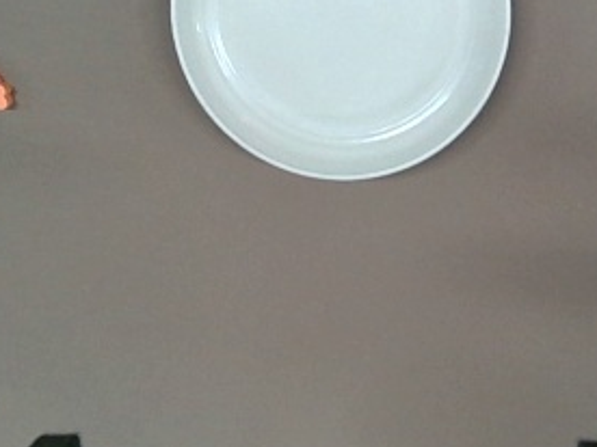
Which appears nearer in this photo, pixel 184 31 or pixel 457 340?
pixel 184 31

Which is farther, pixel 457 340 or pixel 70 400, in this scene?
pixel 70 400

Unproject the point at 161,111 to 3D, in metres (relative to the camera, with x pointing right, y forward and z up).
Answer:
(-0.087, 0.546, 0.073)

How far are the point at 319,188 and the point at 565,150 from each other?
0.161m

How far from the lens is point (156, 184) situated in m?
0.565

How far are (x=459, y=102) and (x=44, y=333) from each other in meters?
0.335

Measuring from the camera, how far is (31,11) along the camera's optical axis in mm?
534

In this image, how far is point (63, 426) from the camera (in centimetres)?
64.6

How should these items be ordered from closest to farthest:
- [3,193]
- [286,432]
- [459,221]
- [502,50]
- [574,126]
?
[502,50] → [574,126] → [459,221] → [3,193] → [286,432]

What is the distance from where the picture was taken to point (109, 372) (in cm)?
62.4

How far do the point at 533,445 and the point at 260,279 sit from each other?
230mm

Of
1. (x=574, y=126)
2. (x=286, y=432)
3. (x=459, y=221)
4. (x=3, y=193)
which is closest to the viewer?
(x=574, y=126)

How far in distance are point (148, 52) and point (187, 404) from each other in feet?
0.837

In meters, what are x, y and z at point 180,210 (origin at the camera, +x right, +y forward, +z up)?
(-0.077, 0.570, 0.010)

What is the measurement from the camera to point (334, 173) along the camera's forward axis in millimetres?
526

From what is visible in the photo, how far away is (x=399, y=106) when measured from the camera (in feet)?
1.699

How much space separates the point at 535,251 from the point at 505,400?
0.115 m

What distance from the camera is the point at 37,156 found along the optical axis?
570mm

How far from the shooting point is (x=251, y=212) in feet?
1.849

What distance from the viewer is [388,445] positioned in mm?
616

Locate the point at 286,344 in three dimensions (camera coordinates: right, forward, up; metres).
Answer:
(-0.007, 0.596, -0.083)

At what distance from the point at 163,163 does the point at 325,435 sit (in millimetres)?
229

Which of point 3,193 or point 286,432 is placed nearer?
point 3,193
